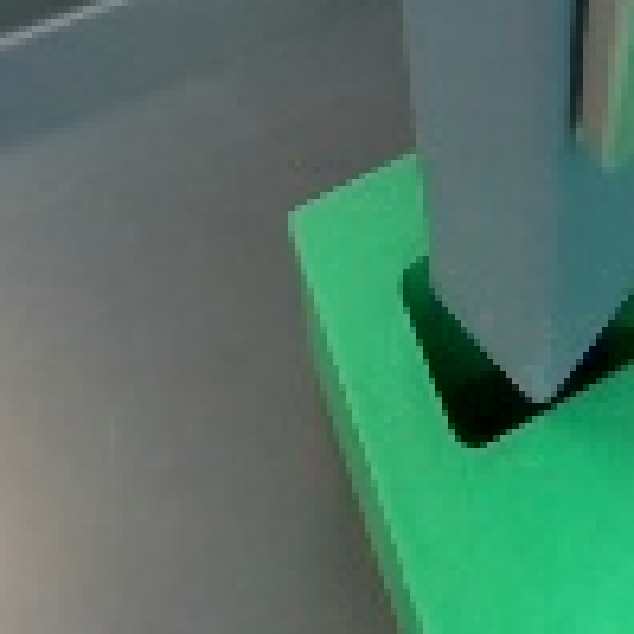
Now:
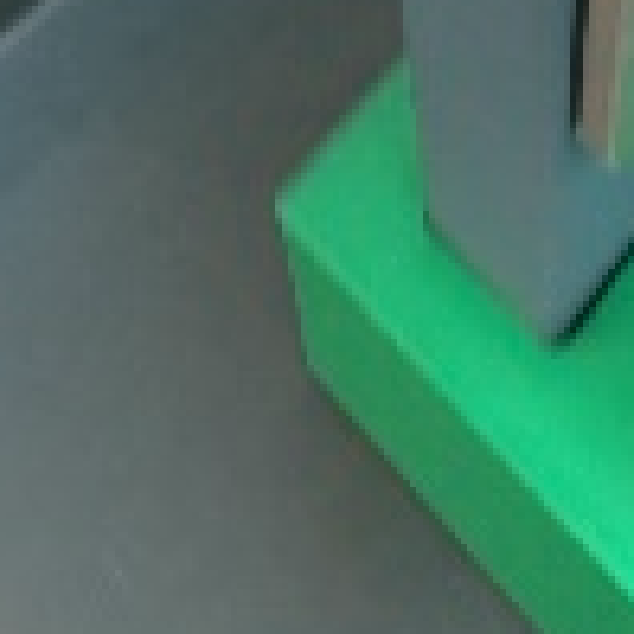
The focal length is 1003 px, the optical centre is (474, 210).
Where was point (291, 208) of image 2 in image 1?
[297, 222]
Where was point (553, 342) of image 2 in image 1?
[465, 439]
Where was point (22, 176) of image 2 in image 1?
[155, 90]
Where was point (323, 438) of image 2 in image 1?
[304, 423]
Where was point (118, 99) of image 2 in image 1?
[248, 61]
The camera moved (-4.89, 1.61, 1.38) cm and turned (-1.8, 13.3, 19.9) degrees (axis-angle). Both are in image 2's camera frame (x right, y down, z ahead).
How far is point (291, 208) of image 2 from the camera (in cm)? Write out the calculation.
Match in image 1: (297, 222)
Lens distortion: small
Without the rotation = (297, 222) rotated by (1.8, -13.3, -19.9) degrees = (58, 296)
Shift in x = 58 − 291 = -233 px
Pixels from centre = 58 − 474 = -416 px
Depth = (focal length × move right − pixels from centre × move ahead) ÷ shift = (1003 × (-4.89) − (-416) × 1.38) ÷ (-233) = (-4904.67 − (-574.08)) ÷ (-233) = -4330.59 ÷ (-233) = 18.6 cm
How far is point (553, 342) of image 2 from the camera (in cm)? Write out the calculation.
Match in image 1: (465, 439)
Lens distortion: small, but non-square pixels can throw off triangulation
Estimated depth ≈ 17.6 cm
